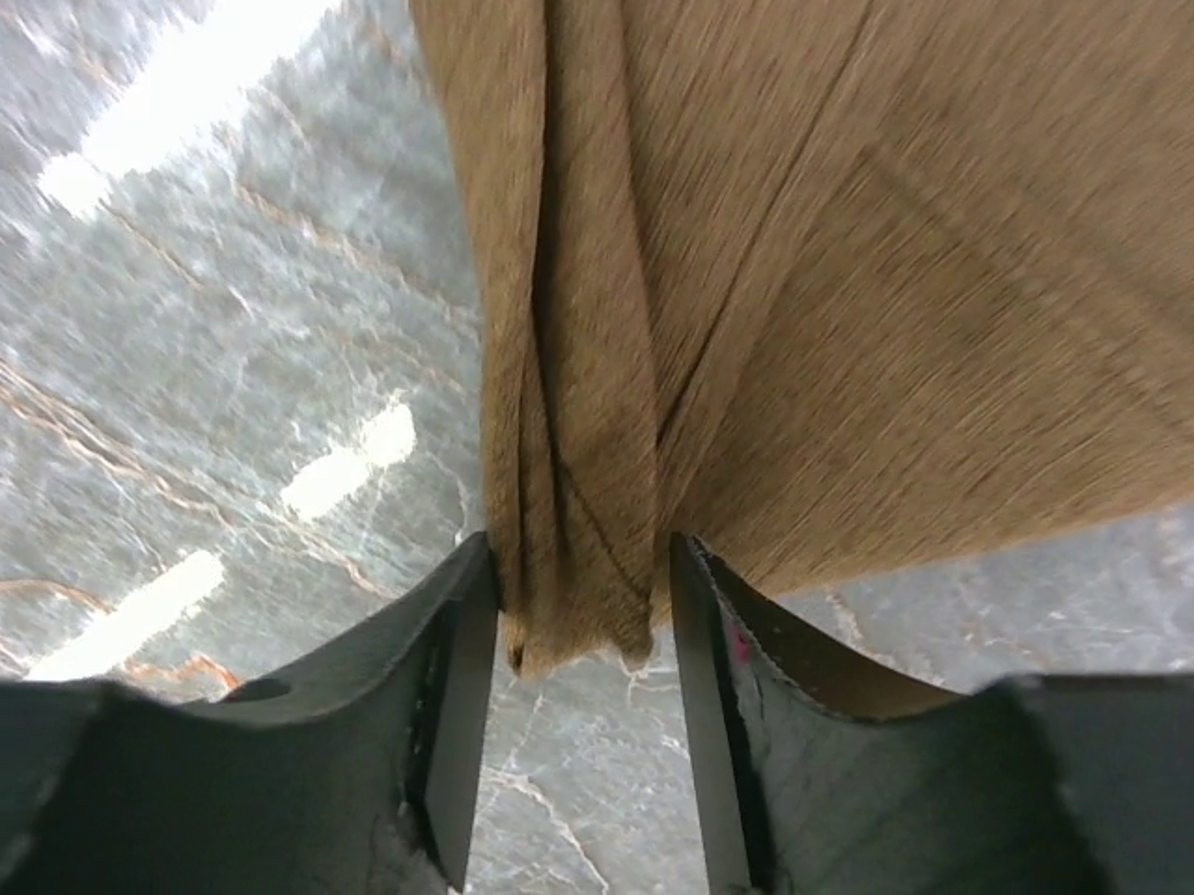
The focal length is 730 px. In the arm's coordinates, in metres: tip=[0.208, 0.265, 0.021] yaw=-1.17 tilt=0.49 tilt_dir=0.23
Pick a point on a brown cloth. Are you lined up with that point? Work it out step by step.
Brown cloth: at (834, 269)
Spot straight below the gripper: (584, 550)
Error right in the image ≈ 0.048 m
Error up in the image ≈ 0.055 m
Image right, in the arm's axes = (cos(yaw), sin(yaw)) = (cos(-1.17), sin(-1.17)) = (0.390, -0.921)
Image up, in the arm's axes = (-sin(yaw), cos(yaw)) = (0.921, 0.390)
Move = error right · image right + error up · image up = 0.048 · (0.390, -0.921) + 0.055 · (0.921, 0.390) = (0.069, -0.023) m
New position = tip + move = (0.208, 0.265) + (0.069, -0.023) = (0.277, 0.242) m
Length of the move = √(0.069² + (-0.023)²) = 0.073 m
Lined up (within 0.02 m)? 0.073 ≥ 0.02, so no
